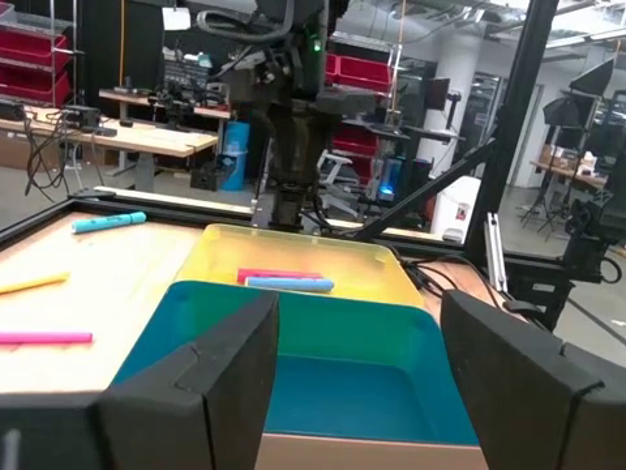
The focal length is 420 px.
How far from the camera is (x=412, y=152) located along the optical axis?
3.806 meters

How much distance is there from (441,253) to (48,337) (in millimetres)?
638

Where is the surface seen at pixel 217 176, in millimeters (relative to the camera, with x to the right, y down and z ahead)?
(-512, -311, 2283)

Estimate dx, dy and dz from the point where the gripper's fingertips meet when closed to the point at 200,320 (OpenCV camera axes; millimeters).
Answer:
(-120, 61, 293)

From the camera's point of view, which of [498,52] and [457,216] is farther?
[498,52]

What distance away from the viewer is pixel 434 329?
15.64 inches

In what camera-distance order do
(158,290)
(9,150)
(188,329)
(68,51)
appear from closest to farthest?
1. (188,329)
2. (158,290)
3. (9,150)
4. (68,51)

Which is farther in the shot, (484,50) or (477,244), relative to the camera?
(484,50)

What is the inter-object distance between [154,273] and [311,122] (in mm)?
290

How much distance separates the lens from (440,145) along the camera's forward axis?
3.938m

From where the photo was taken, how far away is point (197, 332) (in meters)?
0.405

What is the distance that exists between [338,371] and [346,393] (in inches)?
1.26

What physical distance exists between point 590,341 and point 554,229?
75.82 inches

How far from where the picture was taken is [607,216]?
0.782m

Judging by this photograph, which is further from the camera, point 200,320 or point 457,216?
point 457,216

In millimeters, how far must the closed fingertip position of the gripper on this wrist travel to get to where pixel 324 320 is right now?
317

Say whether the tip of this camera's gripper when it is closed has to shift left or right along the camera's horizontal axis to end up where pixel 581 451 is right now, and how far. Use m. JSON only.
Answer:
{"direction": "right", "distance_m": 0.024}

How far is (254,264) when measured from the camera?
614 mm

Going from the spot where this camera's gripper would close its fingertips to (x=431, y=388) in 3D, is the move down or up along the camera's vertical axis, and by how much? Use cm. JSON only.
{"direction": "down", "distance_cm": 12.0}

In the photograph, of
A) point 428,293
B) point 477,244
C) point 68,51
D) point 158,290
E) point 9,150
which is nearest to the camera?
point 158,290

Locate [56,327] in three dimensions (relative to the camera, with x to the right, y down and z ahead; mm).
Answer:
(-251, 90, 417)

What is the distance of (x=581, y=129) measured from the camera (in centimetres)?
413.7

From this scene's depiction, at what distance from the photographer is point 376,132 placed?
365.8 cm

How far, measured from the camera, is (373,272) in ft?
1.997

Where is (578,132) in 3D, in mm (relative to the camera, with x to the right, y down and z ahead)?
(2755, -1062, 4272)

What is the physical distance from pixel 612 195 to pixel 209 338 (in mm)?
920

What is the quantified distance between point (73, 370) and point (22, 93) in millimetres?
4377
